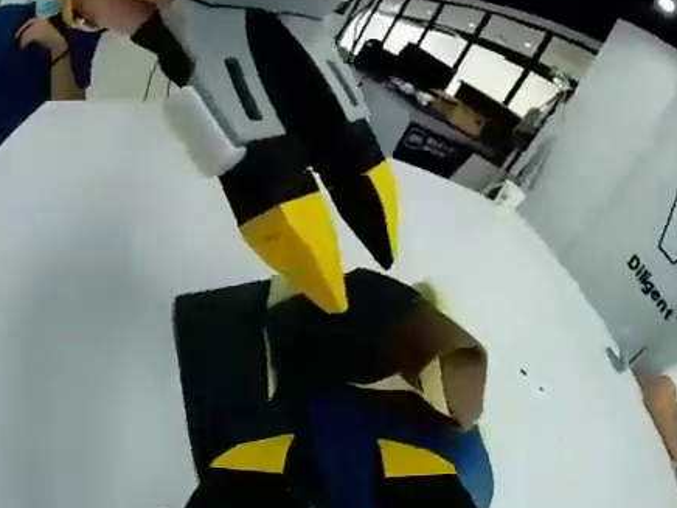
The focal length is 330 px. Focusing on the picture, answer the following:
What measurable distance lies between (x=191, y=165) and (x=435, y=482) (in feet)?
1.155

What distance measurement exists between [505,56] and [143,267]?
4.266 metres

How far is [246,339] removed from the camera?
193 millimetres

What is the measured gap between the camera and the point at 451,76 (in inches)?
103.83

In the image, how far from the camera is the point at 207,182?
31.1 cm

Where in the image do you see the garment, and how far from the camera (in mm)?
[384, 330], 128 mm

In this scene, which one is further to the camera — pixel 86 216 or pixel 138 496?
pixel 86 216

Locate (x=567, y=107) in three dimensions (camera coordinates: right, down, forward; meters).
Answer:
(1.709, -1.152, 1.851)

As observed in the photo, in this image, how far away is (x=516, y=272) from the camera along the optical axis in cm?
52.3

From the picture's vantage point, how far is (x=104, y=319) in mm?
159

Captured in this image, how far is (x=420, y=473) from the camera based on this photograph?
7.8cm

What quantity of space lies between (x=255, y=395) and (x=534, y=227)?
257.4 cm

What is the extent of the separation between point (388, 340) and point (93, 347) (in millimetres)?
160

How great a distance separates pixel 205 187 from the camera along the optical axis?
0.997 ft

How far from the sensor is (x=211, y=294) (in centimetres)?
21.0

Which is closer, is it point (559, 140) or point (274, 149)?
point (274, 149)

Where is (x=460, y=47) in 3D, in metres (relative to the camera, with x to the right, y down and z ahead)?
(1.619, -2.793, 3.538)

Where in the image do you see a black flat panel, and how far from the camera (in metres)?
[221, 359], 0.177 metres

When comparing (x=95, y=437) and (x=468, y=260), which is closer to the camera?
(x=95, y=437)
